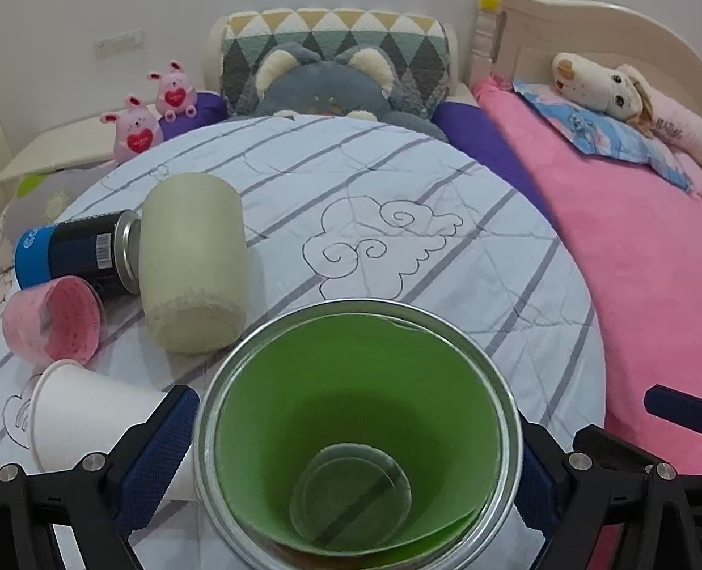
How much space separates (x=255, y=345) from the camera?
0.095 m

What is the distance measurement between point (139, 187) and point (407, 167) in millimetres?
294

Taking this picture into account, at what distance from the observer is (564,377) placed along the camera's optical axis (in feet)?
0.678

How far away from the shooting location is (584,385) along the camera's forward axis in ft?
0.667

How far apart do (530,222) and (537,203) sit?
0.365 meters

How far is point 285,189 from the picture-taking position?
321 mm

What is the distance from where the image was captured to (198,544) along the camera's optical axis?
0.135 meters

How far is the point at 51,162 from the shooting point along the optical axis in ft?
2.840

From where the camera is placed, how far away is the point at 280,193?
1.039ft

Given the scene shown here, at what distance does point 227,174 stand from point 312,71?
1.968 ft

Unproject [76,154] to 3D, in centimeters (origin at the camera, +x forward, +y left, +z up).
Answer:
(88.6, 96.1, 46.9)

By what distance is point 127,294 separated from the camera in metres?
0.223

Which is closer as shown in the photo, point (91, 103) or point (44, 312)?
point (44, 312)

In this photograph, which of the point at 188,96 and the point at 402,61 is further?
the point at 402,61

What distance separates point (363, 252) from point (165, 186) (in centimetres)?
15.5

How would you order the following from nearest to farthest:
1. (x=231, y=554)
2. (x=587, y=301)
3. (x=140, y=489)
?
(x=140, y=489) → (x=231, y=554) → (x=587, y=301)

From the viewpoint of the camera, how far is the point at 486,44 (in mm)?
889

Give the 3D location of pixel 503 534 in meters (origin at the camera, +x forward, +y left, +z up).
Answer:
(0.143, -0.086, -0.136)

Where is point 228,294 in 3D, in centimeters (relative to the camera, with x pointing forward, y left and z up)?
(18.7, 6.9, -0.5)

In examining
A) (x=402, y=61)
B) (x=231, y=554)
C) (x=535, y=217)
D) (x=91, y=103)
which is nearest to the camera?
(x=231, y=554)

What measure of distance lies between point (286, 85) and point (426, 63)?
0.401 m

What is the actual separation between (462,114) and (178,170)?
2.444 ft

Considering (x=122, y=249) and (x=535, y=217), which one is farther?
(x=535, y=217)
